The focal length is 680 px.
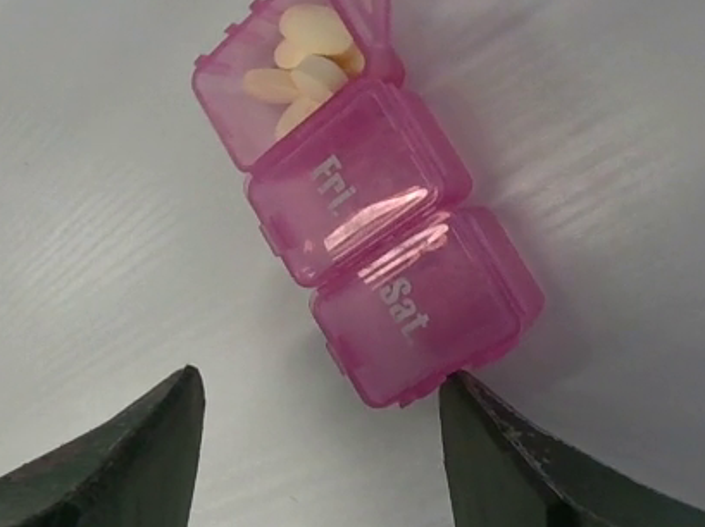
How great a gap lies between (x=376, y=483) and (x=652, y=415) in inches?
2.59

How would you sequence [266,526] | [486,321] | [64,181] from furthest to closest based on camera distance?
[64,181], [266,526], [486,321]

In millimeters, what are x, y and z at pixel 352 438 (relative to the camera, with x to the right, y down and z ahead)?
(0, 43, 165)

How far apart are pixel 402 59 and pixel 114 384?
12.7 cm

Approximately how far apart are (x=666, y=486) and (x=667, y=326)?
0.106ft

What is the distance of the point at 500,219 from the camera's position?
14.2 cm

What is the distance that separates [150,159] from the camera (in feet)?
0.608

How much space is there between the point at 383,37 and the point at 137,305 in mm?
105

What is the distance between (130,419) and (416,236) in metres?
0.061

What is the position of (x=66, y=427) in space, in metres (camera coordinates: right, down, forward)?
(-0.092, 0.053, 0.213)

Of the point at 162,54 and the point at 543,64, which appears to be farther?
the point at 162,54

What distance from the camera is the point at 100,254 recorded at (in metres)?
0.198

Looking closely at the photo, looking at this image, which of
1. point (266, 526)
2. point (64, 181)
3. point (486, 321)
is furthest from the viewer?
point (64, 181)

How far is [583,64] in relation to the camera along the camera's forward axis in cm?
13.3

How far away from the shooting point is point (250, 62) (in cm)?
14.6

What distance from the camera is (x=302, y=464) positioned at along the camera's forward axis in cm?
17.2

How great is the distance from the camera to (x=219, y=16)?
0.171 metres

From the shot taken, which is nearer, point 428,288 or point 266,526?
point 428,288

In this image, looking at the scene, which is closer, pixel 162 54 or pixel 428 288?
pixel 428 288

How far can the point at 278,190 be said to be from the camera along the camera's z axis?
0.467 feet

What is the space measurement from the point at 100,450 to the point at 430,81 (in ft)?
0.325

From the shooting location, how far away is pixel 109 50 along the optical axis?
0.189 metres

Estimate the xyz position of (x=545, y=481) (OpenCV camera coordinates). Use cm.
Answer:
(2.5, 2.8, 8.6)
